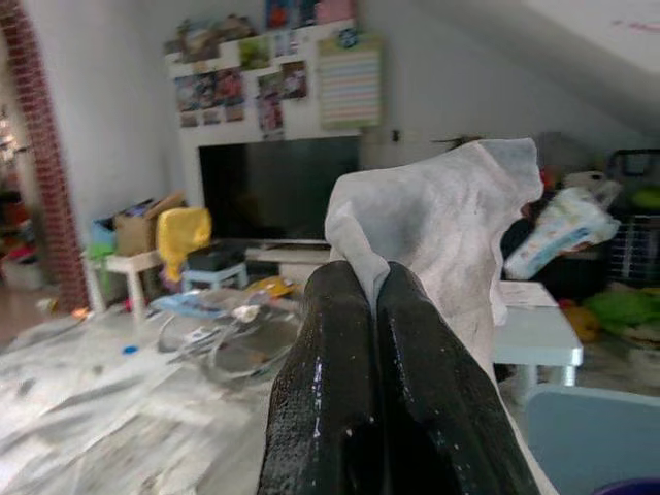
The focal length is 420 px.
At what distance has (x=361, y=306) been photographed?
73 millimetres

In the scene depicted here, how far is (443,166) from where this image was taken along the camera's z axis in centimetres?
13.1

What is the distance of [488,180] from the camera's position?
5.18 inches

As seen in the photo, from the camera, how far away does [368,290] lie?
0.081 m

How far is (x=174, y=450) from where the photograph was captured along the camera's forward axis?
1.311 meters

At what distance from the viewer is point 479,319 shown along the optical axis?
0.125 meters

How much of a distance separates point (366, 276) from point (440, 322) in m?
0.019

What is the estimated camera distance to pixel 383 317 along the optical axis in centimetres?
7.2

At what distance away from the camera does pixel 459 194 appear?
130mm

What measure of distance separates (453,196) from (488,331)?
0.042 metres

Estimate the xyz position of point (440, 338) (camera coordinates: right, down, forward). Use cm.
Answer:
(1.7, 1.4, 6.6)

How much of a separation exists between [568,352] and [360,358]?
1091 mm

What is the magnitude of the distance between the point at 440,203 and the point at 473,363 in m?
0.071

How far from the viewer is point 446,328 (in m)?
0.069

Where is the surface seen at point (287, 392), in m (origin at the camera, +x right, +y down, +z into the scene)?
(-0.006, 0.021, 0.061)

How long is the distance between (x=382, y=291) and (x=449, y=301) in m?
0.055

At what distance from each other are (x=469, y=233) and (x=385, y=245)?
2.8cm

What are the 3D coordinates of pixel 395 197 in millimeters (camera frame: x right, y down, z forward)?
(19, -15, 124)
